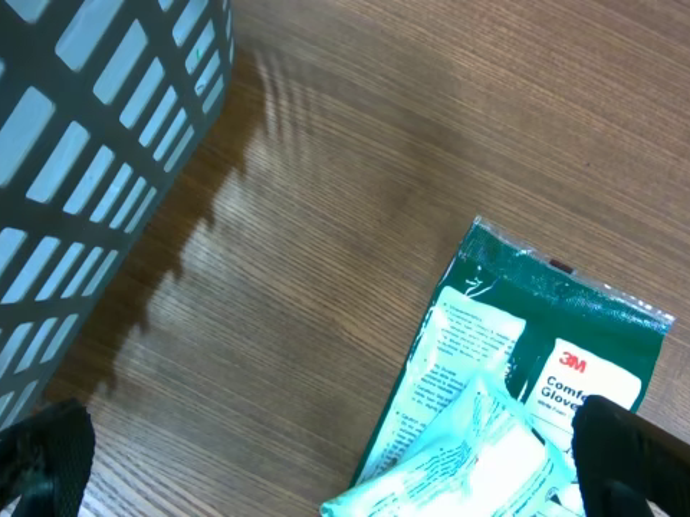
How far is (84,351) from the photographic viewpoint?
0.270 metres

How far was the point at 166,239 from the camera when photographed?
280mm

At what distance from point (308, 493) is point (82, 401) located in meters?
0.141

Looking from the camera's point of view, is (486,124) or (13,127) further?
(486,124)

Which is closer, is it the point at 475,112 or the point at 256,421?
the point at 256,421

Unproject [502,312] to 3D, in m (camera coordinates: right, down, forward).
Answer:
(0.092, 0.031, 0.274)

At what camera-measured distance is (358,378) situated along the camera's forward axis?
27.7cm

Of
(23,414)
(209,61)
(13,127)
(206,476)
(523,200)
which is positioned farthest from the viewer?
(523,200)

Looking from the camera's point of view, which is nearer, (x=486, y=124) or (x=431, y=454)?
(x=431, y=454)

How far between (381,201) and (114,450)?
0.215 m

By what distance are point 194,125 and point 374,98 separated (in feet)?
0.387

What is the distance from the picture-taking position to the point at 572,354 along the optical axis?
27.0cm

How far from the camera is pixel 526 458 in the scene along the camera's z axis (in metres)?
0.228

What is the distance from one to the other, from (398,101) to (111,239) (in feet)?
0.622

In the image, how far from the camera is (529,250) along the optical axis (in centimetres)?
29.1

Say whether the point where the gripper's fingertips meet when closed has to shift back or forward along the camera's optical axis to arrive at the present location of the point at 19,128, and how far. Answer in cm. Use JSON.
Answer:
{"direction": "forward", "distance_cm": 2.0}

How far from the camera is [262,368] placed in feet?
0.900

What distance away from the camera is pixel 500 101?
0.302 meters

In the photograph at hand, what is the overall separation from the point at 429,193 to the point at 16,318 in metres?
0.222

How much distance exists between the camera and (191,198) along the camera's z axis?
0.931 ft

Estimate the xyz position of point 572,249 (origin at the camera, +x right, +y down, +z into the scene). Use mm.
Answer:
(142, -6, 293)

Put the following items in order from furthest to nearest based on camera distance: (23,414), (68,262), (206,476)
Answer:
(206,476)
(23,414)
(68,262)

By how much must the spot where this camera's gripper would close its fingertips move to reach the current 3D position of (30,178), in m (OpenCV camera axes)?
(-0.087, -0.057, 0.035)

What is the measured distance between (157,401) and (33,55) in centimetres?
21.2

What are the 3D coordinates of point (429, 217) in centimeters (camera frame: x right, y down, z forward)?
(5.2, -2.5, 29.1)

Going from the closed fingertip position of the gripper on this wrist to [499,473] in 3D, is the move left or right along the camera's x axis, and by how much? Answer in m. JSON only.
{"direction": "right", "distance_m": 0.078}

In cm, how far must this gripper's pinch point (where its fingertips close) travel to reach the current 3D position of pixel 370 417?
19.0
